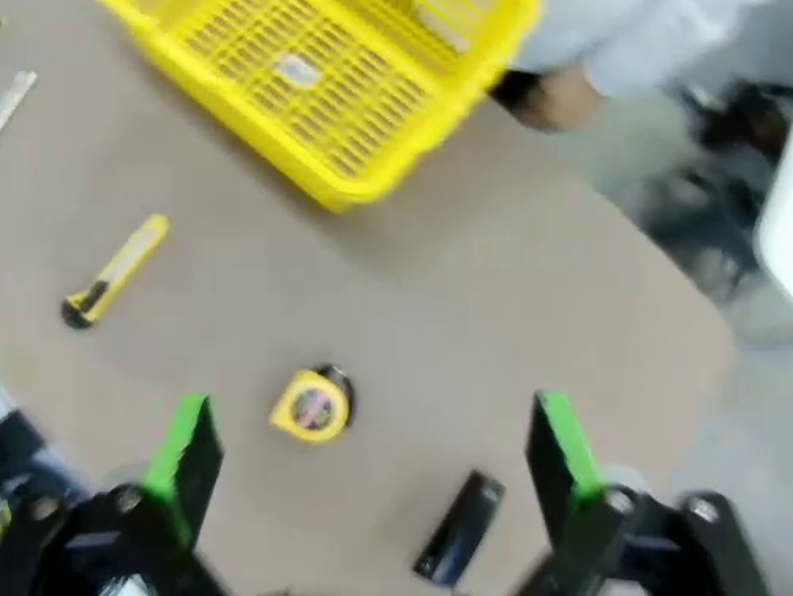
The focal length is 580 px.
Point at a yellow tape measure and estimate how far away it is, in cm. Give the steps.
Pixel: (311, 403)
Endpoints: (297, 438), (338, 369)
Size in the image = sqrt((338 - 297)^2 + (438 - 369)^2) = 80 px
Real size: about 7.5 cm
Distance = focal length * real size / size in the image = 580 * 7.5 / 80 = 54.4 cm
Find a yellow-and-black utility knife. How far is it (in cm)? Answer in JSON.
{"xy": [114, 269], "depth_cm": 52.4}
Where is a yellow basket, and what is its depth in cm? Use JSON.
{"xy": [297, 27], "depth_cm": 61.4}
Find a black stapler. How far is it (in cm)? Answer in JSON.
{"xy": [460, 528], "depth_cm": 47.1}
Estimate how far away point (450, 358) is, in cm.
54.9
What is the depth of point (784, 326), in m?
1.64
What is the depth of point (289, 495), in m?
0.50
